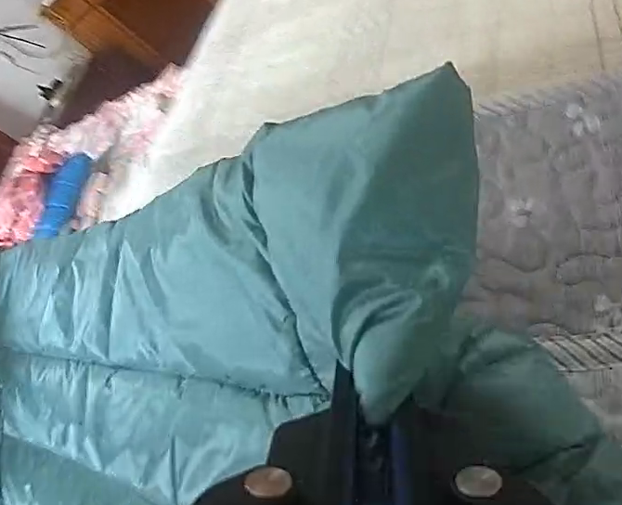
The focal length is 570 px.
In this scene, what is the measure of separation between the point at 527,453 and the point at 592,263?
11.6cm

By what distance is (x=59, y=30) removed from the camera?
3.04 meters

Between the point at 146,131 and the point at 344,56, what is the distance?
1.16 m

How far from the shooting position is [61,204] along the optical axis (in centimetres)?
147.2

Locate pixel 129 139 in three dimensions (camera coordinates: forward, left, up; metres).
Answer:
(1.581, 0.531, 0.322)

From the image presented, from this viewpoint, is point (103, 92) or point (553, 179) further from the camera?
point (103, 92)

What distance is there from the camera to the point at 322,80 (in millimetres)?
504

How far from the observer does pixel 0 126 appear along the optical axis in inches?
108.71

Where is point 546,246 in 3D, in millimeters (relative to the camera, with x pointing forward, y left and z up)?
(293, -128, 3)

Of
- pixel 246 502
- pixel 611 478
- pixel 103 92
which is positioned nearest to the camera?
pixel 246 502

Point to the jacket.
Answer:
(147, 331)

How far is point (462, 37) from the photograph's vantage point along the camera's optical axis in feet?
1.36

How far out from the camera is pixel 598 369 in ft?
0.81

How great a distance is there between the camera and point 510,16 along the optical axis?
0.39m

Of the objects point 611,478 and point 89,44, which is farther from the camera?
point 89,44

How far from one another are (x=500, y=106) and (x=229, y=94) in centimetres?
33.5

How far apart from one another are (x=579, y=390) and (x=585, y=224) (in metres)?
0.09

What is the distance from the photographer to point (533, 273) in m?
0.29
